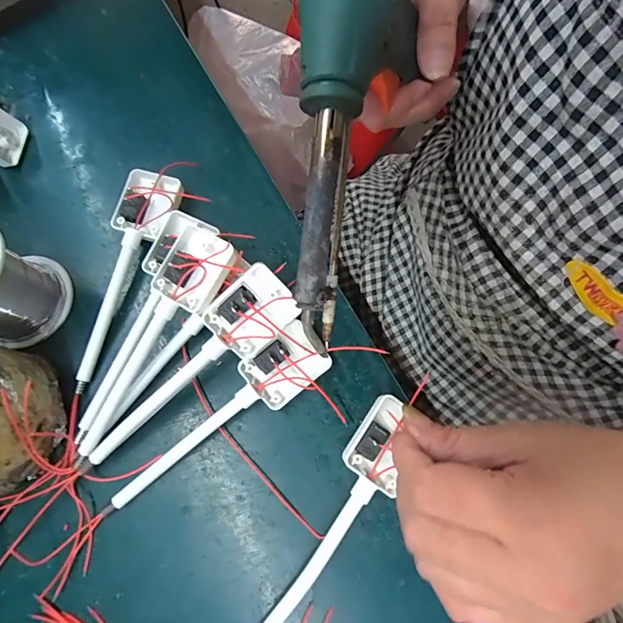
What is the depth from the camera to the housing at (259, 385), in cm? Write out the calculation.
Opposite edges: (103, 513), (307, 346)
Actual size parallel to the image plane ≈ 15.7 cm
Apparent size = √((307 − 103)² + (513 − 346)²) = 264 px
Focal length ≈ 400 px
Distance from the camera = focal length × actual size ÷ apparent size = 400 × 15.7 ÷ 264 = 23.8 cm
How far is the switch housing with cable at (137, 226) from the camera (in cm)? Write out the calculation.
Opposite edges: (163, 174), (77, 393)
Actual size parallel to the image plane ≈ 15.9 cm
Apparent size = √((163 − 77)² + (393 − 174)²) = 235 px
Distance from the camera = focal length × actual size ÷ apparent size = 400 × 15.9 ÷ 235 = 27.1 cm
